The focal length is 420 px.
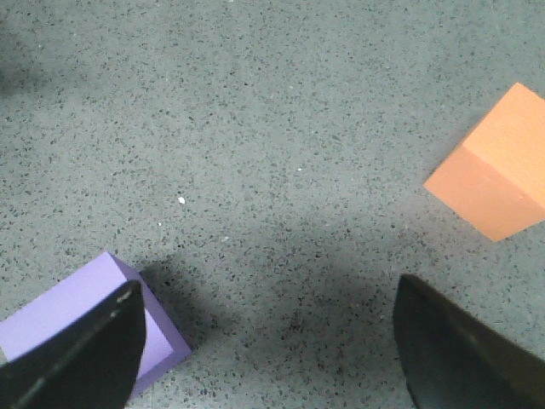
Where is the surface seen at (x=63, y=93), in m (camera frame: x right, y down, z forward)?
(-0.149, -0.073, 0.306)

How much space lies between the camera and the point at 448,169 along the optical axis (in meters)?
0.260

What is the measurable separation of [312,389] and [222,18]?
0.277 meters

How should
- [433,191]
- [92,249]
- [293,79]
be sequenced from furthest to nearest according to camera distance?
[293,79] > [433,191] > [92,249]

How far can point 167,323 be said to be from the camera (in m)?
0.230

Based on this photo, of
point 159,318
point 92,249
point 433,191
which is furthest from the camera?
point 433,191

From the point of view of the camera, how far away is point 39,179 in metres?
0.282

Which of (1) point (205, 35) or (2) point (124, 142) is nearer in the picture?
(2) point (124, 142)

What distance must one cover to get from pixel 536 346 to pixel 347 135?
0.589 ft

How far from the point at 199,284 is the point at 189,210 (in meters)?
0.049

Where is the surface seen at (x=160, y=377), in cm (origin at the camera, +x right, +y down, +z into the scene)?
(-6.1, 10.2, 23.7)

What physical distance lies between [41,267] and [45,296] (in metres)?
0.074

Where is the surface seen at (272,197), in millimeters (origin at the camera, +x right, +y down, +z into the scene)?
(2, 2, 285)

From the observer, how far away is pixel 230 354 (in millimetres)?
250

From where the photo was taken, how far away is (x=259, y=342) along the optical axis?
252 millimetres

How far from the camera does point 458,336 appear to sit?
0.275 ft

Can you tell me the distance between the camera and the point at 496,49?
338mm

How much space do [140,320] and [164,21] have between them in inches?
11.20

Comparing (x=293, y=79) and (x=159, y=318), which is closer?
(x=159, y=318)

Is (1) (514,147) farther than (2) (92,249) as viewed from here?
No

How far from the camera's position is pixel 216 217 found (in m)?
0.278

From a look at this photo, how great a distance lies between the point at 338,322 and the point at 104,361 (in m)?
0.192

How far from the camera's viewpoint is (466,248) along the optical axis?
279 mm
